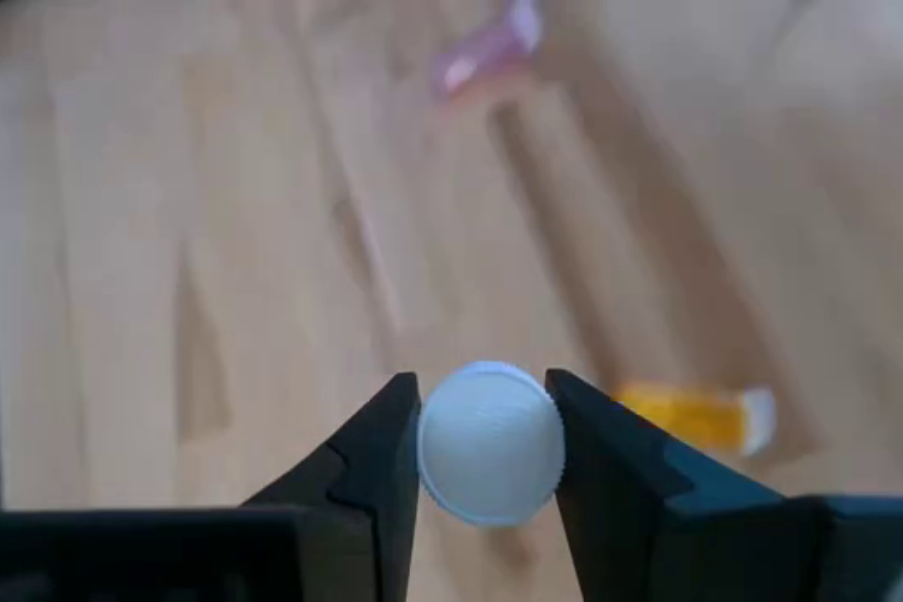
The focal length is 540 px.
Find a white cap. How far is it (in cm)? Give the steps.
Location: (492, 428)
Edges: (490, 362), (490, 525)
Span in pixels = 525 - 362 = 163 px
Physical span ≈ 2.6 cm
Depth = focal length * physical span / span in pixels = 540 * 2.6 / 163 = 8.6 cm
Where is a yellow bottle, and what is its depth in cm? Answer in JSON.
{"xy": [721, 420], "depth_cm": 24.4}
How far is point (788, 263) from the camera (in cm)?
27.2
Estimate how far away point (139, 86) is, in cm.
35.4
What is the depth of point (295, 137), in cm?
32.7
